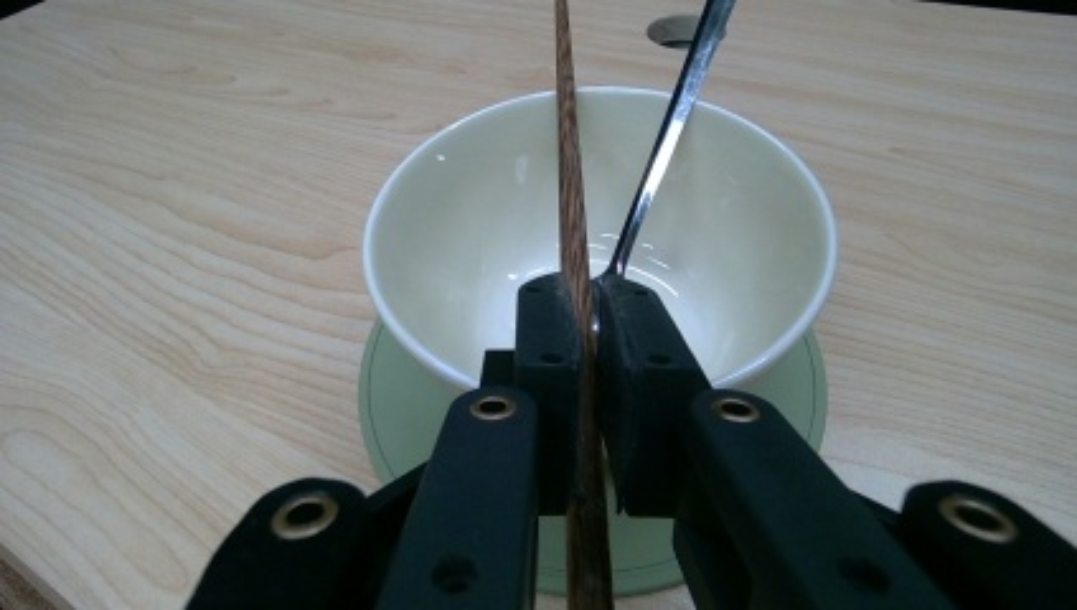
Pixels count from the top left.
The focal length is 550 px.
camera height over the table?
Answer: The camera is at 0.166 metres.
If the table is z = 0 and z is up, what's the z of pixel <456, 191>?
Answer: It's 0.055 metres up.
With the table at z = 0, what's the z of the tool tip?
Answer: The tips are 0.075 metres up.
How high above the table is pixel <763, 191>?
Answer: Its height is 0.059 metres.
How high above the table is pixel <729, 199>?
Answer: Its height is 0.049 metres.
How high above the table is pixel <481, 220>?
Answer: Its height is 0.042 metres.
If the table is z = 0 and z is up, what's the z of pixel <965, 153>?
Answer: Its height is 0.000 metres.
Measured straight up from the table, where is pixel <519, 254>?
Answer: Its height is 0.025 metres.
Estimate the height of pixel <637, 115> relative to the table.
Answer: It's 0.063 metres up.
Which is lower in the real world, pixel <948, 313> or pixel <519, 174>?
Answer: Pixel <948, 313> is lower.
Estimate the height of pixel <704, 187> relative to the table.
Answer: Its height is 0.048 metres.
